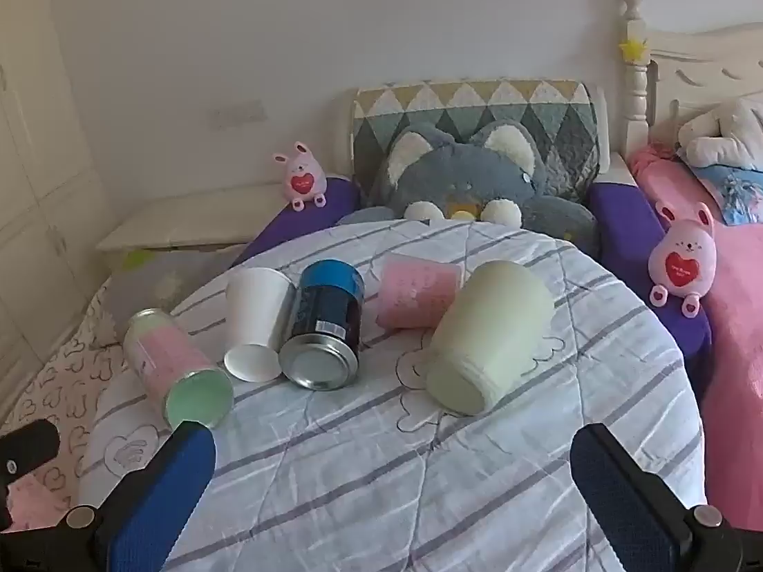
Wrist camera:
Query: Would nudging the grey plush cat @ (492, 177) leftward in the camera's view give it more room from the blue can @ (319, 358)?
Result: no
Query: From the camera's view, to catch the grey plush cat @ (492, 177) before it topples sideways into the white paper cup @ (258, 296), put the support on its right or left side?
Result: left
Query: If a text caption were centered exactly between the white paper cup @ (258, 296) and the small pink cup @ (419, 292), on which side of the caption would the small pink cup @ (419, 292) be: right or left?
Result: right
